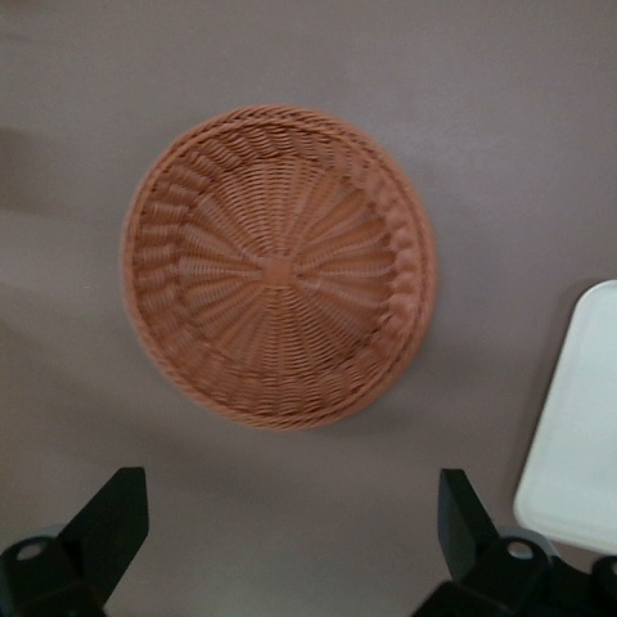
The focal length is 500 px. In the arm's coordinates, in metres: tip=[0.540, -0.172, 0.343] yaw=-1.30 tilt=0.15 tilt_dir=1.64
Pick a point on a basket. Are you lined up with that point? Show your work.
Basket: at (278, 265)
Where the gripper would land: (368, 323)
Offset right in the picture: about -0.088 m
Offset up in the picture: about 0.056 m
Picture right, in the arm's axes = (cos(yaw), sin(yaw)) = (cos(-1.30), sin(-1.30)) = (0.267, -0.964)
Picture up, in the arm's axes = (-sin(yaw), cos(yaw)) = (0.964, 0.267)
Move = offset right * picture right + offset up * picture up = -0.088 * (0.267, -0.964) + 0.056 * (0.964, 0.267) = (0.030, 0.100) m
Goal = tip + move = (0.540, -0.172) + (0.030, 0.100) = (0.570, -0.072) m
Distance to move = sqrt(0.030^2 + 0.100^2) = 0.104 m
Lined up (within 0.02 m)? 0.104 >= 0.02, so no
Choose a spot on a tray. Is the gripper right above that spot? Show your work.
Tray: at (613, 424)
Where the gripper would land: (368, 323)
Offset right in the picture: about 0.237 m
Offset up in the picture: about -0.101 m
Picture right, in the arm's axes = (cos(yaw), sin(yaw)) = (cos(-1.30), sin(-1.30)) = (0.267, -0.964)
Picture up, in the arm's axes = (-sin(yaw), cos(yaw)) = (0.964, 0.267)
Move = offset right * picture right + offset up * picture up = 0.237 * (0.267, -0.964) + (-0.101) * (0.964, 0.267) = (-0.034, -0.255) m
Goal = tip + move = (0.540, -0.172) + (-0.034, -0.255) = (0.506, -0.427) m
Distance to move = sqrt((-0.034)^2 + (-0.255)^2) = 0.257 m
Lined up (within 0.02 m)? 0.257 >= 0.02, so no
